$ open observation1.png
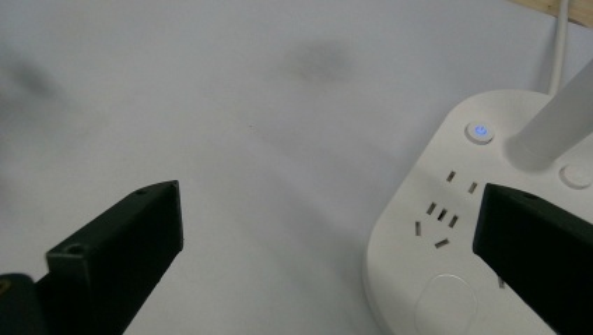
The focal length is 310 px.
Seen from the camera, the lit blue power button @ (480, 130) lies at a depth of 184 millimetres.
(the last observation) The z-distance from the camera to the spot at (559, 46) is 235 millimetres.
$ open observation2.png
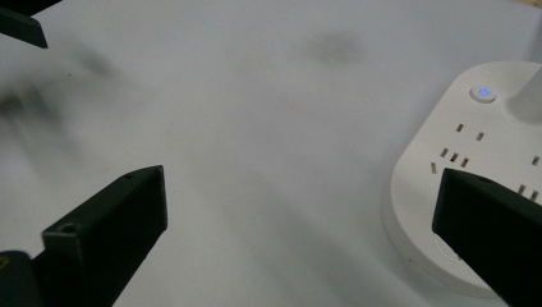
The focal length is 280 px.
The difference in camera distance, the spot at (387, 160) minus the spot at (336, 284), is 37 millimetres.
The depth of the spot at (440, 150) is 179 millimetres.
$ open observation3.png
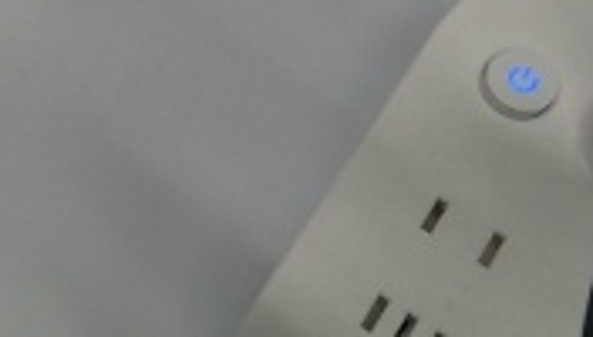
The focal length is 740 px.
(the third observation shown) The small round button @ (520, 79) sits 171 millimetres from the camera.
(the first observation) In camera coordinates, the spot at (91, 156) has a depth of 252 millimetres.
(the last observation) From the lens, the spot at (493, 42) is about 176 millimetres away.
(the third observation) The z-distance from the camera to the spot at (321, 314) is 151 millimetres.
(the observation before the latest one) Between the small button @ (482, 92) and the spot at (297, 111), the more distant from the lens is the spot at (297, 111).
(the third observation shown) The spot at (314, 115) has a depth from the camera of 195 millimetres.
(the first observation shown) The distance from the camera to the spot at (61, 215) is 230 millimetres.
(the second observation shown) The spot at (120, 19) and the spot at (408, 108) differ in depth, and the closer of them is the spot at (408, 108).
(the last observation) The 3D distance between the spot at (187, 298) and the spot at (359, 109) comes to 66 millimetres.
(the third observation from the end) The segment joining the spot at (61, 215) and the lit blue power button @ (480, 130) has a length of 300 millimetres.
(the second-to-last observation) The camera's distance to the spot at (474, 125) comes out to 185 millimetres.
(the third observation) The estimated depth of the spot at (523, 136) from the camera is 168 millimetres.
